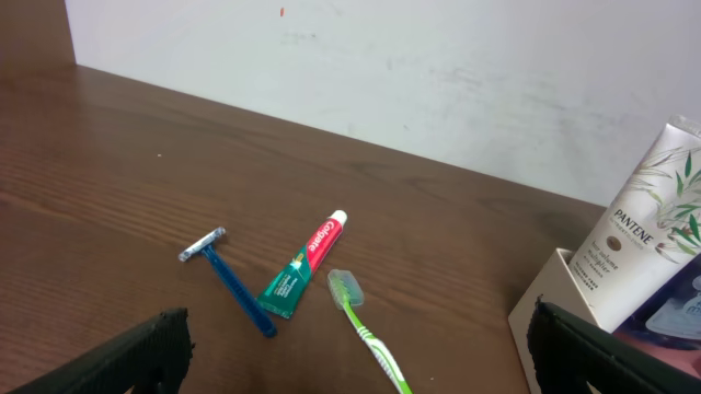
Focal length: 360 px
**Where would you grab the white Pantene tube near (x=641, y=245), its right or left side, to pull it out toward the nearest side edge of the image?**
Right

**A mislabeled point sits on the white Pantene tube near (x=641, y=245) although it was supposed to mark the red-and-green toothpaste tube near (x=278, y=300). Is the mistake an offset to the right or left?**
Right

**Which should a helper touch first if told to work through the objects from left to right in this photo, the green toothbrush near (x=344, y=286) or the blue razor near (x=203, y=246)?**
The blue razor

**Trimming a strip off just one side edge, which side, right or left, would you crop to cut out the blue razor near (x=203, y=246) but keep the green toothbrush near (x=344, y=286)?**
Left

